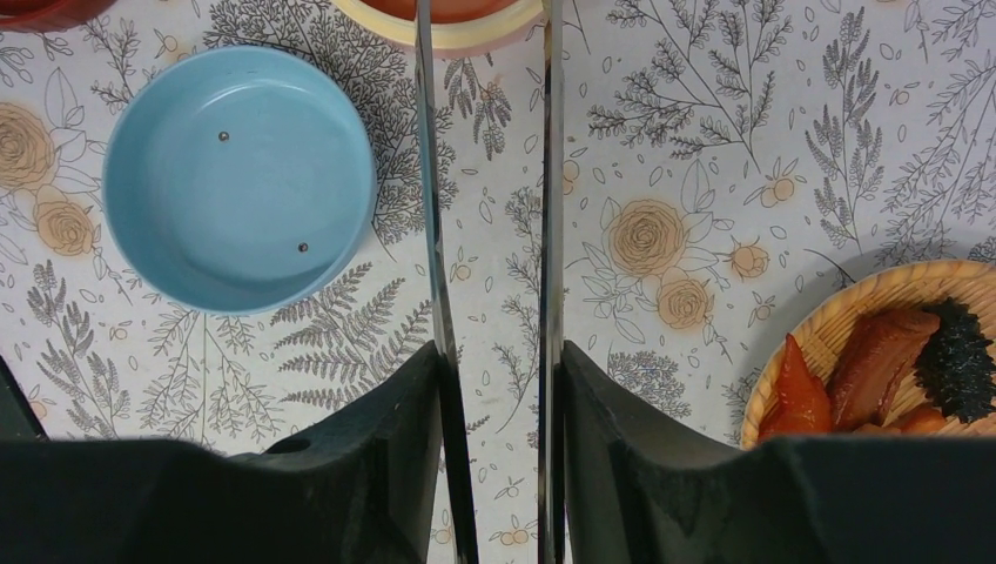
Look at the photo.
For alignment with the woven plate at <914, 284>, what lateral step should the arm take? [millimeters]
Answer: 201 mm right
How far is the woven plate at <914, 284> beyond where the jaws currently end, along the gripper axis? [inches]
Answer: approx. 3.0 in
